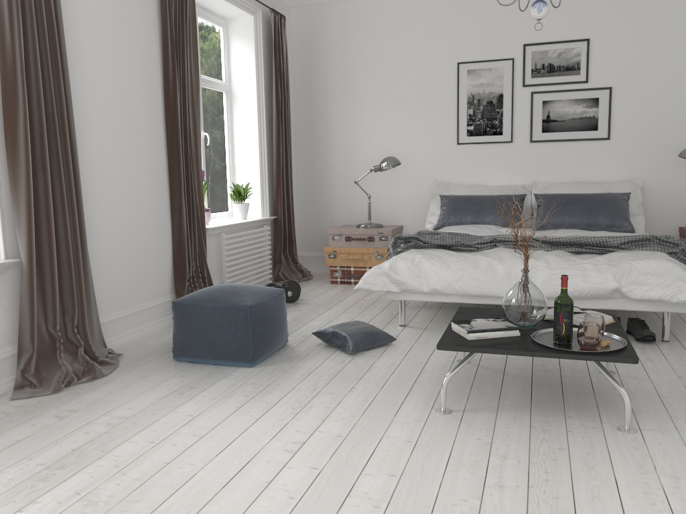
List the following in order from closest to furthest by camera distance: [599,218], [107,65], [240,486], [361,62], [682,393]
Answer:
[240,486]
[682,393]
[107,65]
[599,218]
[361,62]

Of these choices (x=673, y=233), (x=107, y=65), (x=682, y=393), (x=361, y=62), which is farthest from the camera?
(x=361, y=62)

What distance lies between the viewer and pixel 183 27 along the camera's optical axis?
4.38 m

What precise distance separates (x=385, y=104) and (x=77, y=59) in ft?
11.3

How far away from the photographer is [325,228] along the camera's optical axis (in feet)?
21.8

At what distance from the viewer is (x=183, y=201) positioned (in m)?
4.42

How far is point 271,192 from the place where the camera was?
20.0 ft

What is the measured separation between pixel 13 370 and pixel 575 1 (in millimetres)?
5494

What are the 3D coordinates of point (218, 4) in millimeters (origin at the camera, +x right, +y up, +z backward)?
(-1112, 2250, -5286)

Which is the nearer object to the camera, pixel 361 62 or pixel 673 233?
pixel 673 233

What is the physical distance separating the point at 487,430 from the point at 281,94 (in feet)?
14.4

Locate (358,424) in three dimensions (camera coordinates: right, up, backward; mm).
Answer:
(68, -724, -2565)

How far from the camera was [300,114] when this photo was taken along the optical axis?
6.56 meters

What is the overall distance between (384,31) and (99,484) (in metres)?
5.29

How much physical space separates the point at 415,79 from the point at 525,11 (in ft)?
3.97

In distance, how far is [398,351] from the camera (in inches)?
142

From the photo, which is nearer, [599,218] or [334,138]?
[599,218]

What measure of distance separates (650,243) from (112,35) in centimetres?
373

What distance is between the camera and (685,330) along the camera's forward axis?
395 centimetres

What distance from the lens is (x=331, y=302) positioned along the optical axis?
16.6 feet

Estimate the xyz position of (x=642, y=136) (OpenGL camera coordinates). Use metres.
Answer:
(2.79, 1.12, -5.54)

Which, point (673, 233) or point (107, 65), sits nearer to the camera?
point (107, 65)

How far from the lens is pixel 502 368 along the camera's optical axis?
10.7ft
